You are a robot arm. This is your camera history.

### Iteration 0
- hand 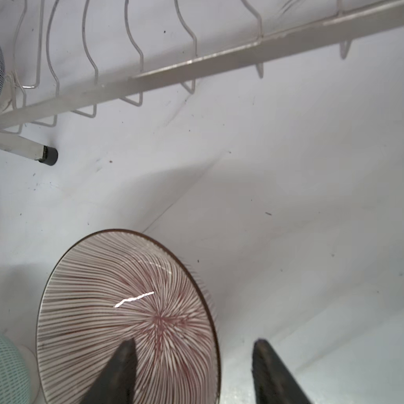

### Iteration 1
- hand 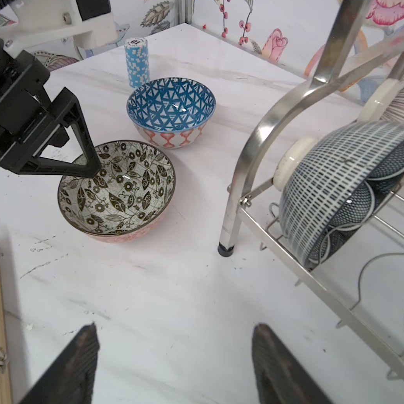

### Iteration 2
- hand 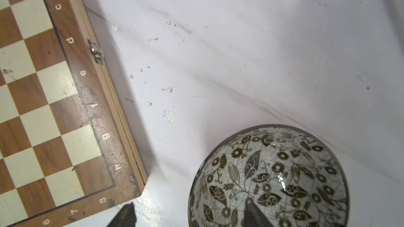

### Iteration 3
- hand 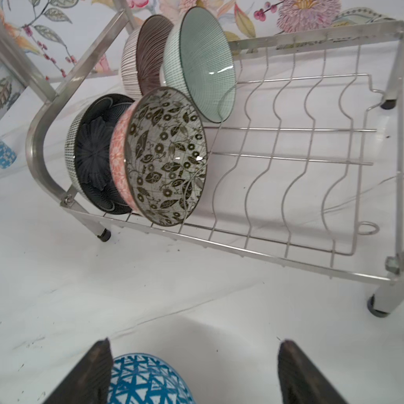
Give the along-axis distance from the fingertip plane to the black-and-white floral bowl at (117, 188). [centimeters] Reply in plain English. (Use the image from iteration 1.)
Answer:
Looking down the gripper's axis, the fingertips are behind the black-and-white floral bowl at (117, 188) by 22 cm.
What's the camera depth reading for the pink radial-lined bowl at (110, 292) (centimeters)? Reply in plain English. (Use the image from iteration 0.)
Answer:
The pink radial-lined bowl at (110, 292) has a depth from the camera of 18 cm.
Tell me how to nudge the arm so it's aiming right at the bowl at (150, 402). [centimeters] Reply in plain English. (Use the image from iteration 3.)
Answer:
Depth aside, aligning with the bowl at (150, 402) needs a move of 2 cm left and 9 cm down.
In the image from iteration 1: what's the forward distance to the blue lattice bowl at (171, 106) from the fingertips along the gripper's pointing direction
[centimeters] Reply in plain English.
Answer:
Projected onto the approach axis, the distance from the fingertips to the blue lattice bowl at (171, 106) comes to 35 cm.
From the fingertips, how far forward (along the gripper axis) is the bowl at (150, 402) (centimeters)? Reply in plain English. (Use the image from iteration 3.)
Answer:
The forward offset of the bowl at (150, 402) from the gripper's fingertips along the gripper's pointing direction is 3 cm.
